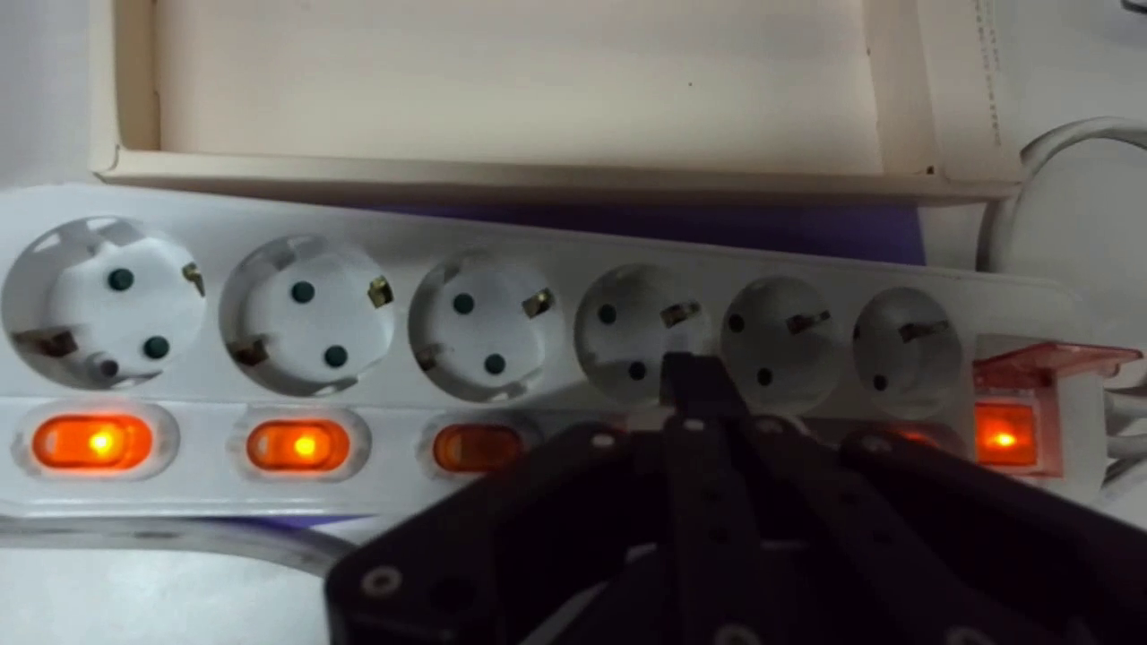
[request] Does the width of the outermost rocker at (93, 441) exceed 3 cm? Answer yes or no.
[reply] No
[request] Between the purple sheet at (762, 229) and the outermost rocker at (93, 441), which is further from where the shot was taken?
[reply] The purple sheet
